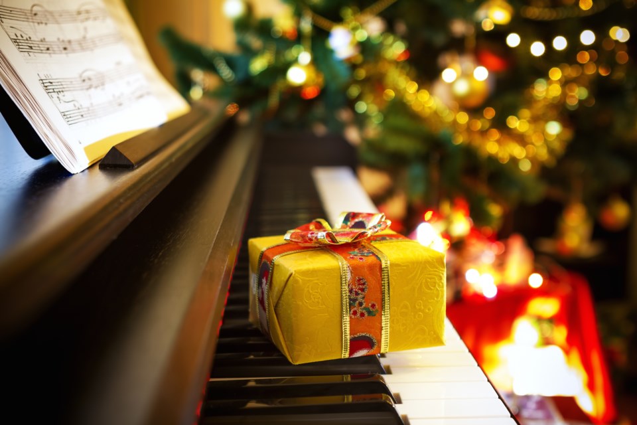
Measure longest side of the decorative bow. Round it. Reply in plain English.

close to 6 cm

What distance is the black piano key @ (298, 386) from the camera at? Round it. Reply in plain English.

It's 42 cm away.

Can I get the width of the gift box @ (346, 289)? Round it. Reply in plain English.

Around 10 cm, I'd say.

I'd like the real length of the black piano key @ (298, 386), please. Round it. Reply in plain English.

9 cm.

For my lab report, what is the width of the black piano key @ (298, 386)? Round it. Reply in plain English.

That'd be about 1 cm.

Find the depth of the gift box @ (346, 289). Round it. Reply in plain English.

Approximately 44 cm.

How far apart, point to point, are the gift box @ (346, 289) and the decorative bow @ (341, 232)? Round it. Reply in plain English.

Estimated: 4 cm.

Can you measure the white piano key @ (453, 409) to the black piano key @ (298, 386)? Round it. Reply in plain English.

Approximately 8 cm.

